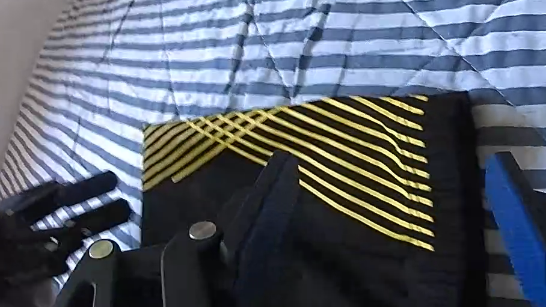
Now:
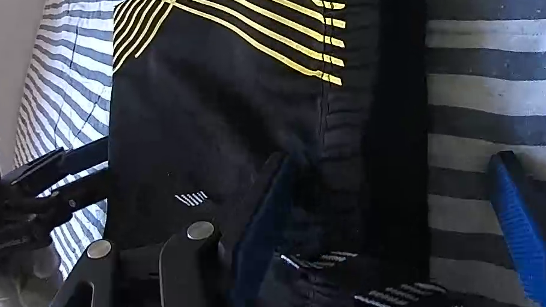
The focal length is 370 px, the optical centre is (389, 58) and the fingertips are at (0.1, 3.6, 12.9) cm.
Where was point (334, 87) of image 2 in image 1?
[426, 252]
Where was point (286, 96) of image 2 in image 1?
[373, 254]
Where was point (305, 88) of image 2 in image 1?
[395, 250]
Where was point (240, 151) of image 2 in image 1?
[324, 291]
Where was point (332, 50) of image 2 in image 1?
[420, 222]
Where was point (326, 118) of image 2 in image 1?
[419, 274]
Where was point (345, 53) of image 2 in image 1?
[434, 226]
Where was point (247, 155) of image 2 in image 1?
[334, 296]
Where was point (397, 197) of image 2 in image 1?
out of view
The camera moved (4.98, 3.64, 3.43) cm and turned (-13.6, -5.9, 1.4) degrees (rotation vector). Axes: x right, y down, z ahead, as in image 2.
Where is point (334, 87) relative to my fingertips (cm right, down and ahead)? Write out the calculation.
Same point in image 1: (426, 252)
Lens distortion: large, but it has little effect on this depth
Corrected for the turn = (426, 252) rotated by (13.6, 5.9, -1.4) degrees = (464, 151)
Shift in x = 464 − 334 = 130 px
Pixels from centre = 464 − 389 = 75 px
Depth = (focal length × move right − pixels from centre × move ahead) ÷ shift = (370 × 4.98 − 75 × 3.43) ÷ 130 = (1842.6 − 257.25) ÷ 130 = 1585.35 ÷ 130 = 12.2 cm
Right of the camera = (x − centre x) × depth ÷ focal length = (334 − 389) × 12.2 ÷ 370 = -1.8 cm
Down from the camera = (y − centre y) × depth ÷ focal length = (87 − 58) × 12.2 ÷ 370 = 1.0 cm
From the fingertips = (right, down, depth) − fingertips = (-1.8, 1.0, 12.2) − (0.1, 3.6, 12.9) = (-1.9, -2.6, -0.7) cm
Is that point where the fingertips would close? no
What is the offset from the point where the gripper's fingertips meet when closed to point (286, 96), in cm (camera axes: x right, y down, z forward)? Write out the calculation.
Same point in image 1: (373, 254)
Lens distortion: large, but it has little effect on this depth
Corrected for the turn = (373, 254) rotated by (13.6, 5.9, -1.4) degrees = (414, 152)
Shift in x = 414 − 286 = 128 px
Pixels from centre = 414 − 389 = 25 px
Depth = (focal length × move right − pixels from centre × move ahead) ÷ shift = (370 × 4.98 − 25 × 3.43) ÷ 128 = (1842.6 − 85.75) ÷ 128 = 1756.85 ÷ 128 = 13.7 cm
Right of the camera = (x − centre x) × depth ÷ focal length = (286 − 389) × 13.7 ÷ 370 = -3.8 cm
Down from the camera = (y − centre y) × depth ÷ focal length = (96 − 58) × 13.7 ÷ 370 = 1.4 cm
From the fingertips = (right, down, depth) − fingertips = (-3.8, 1.4, 13.7) − (0.1, 3.6, 12.9) = (-3.9, -2.2, 0.8) cm
Is that point where the fingertips would close? no
